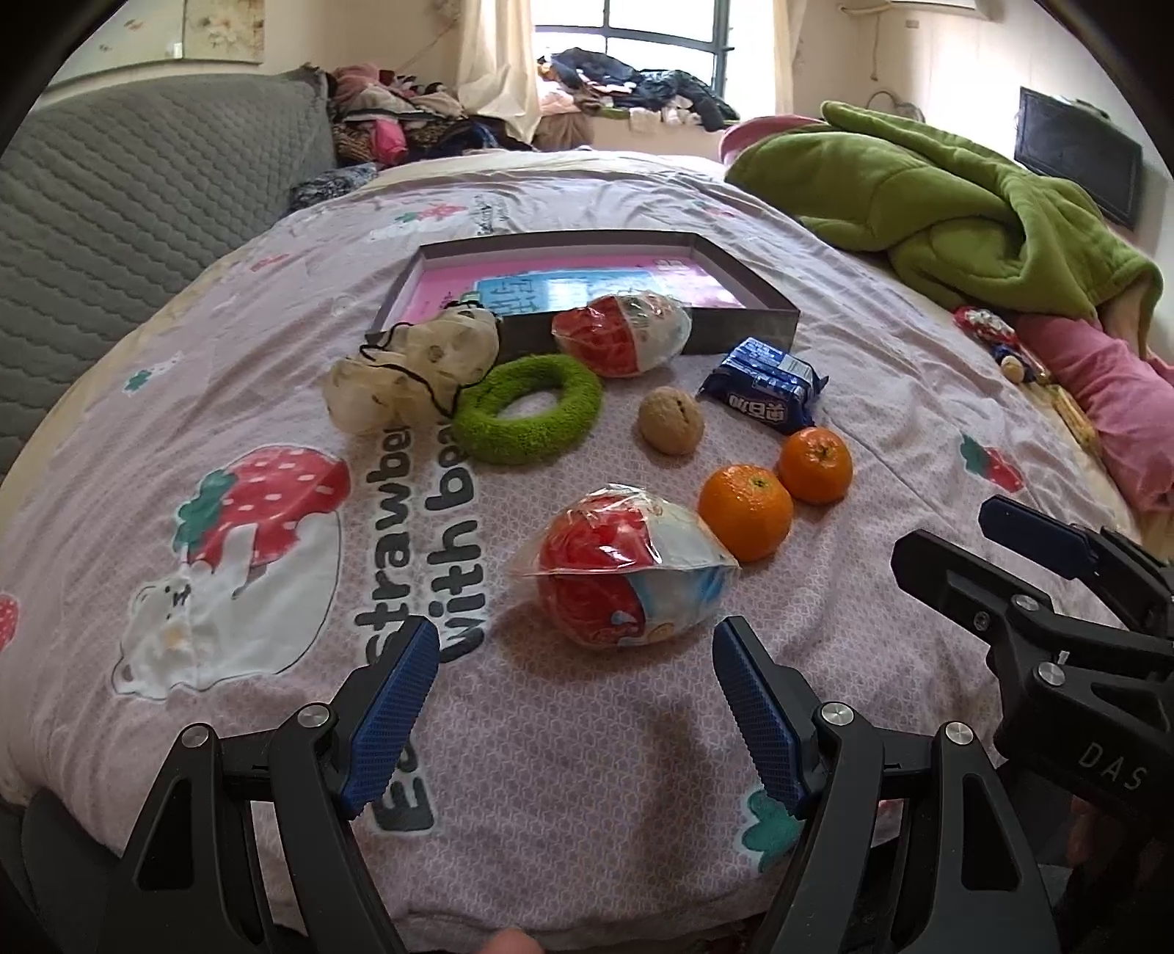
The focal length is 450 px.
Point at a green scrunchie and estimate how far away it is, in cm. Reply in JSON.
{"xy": [491, 439], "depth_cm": 19.6}
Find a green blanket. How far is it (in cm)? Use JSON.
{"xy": [886, 173], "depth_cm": 45.2}
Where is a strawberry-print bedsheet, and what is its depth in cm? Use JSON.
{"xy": [210, 555], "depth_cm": 16.8}
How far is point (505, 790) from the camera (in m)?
0.119
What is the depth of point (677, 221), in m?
0.552
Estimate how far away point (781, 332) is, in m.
0.290
